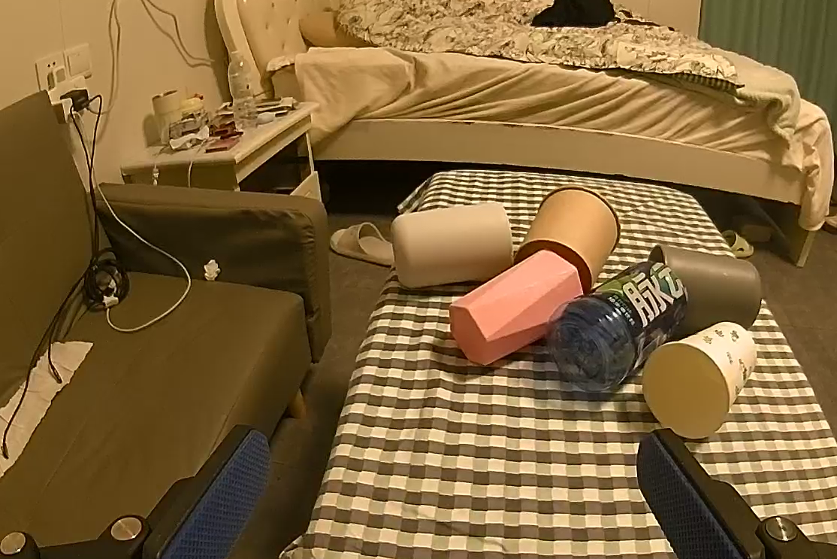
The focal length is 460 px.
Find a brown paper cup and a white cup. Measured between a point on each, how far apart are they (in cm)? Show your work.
Brown paper cup: pixel (569, 232), depth: about 38.0 cm
White cup: pixel (450, 244), depth: about 40.0 cm
Difference across the image: about 10.1 cm
Depth difference = 40.0 - 38.0 = 2.0 cm
Distance = sqrt(difference across the image^2 + depth difference^2) = sqrt(10.1^2 + 2.0^2) = 10.3 cm
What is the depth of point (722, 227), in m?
1.539
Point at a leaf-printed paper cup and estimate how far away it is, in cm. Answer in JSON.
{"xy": [697, 378], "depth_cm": 27.3}
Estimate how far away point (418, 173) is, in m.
1.787
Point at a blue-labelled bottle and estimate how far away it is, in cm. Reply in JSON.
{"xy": [614, 325], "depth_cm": 30.2}
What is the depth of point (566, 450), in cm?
29.3
